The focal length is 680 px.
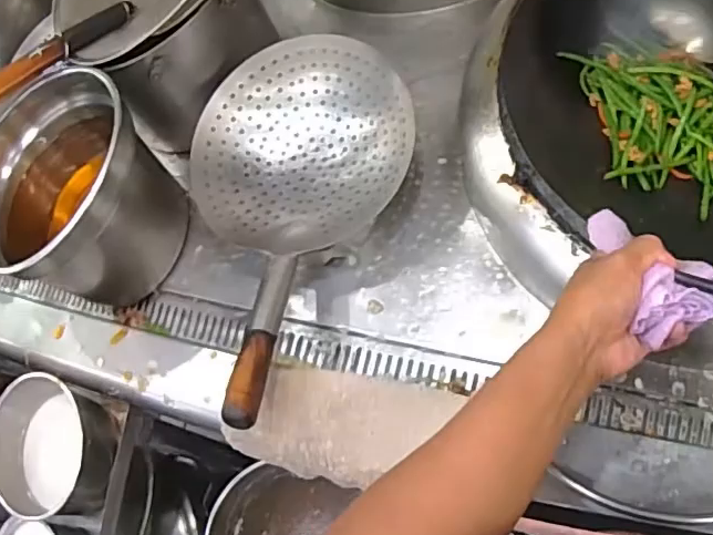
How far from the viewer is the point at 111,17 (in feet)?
2.363

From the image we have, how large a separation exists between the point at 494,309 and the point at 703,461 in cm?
26.2

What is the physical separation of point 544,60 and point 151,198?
0.442 metres

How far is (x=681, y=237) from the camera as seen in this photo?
1.839 feet

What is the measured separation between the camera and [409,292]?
0.717 metres

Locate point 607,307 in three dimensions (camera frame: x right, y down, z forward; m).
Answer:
(0.161, 0.025, 0.417)

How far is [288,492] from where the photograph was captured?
900 millimetres

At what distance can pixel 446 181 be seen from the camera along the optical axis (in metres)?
0.752

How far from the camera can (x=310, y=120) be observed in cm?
79.3

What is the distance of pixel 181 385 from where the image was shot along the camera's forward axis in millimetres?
701

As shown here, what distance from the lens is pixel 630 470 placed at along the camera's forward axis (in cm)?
53.2

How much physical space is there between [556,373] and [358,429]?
262 millimetres

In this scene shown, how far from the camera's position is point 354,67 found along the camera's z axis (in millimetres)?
754

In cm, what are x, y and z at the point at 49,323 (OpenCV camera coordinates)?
(-38.5, 5.2, 77.8)

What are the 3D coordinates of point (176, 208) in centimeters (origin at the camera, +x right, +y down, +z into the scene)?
(-22.0, -7.3, 80.2)
